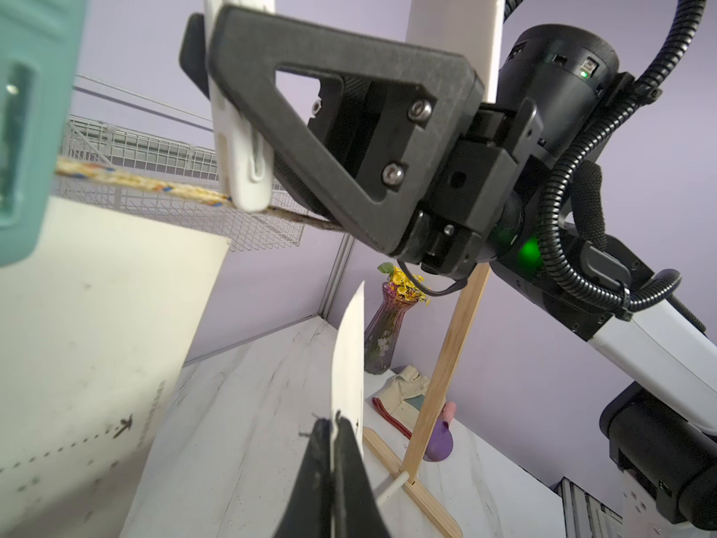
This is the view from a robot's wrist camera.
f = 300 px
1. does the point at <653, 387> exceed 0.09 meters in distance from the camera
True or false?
True.
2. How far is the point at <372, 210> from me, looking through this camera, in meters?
0.104 meters.
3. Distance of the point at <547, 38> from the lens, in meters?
0.162 meters.
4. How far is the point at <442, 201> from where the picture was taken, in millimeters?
115 millimeters.
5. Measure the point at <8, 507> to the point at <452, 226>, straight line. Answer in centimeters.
16.8 centimeters.
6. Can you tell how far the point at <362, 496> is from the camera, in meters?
0.066 meters.
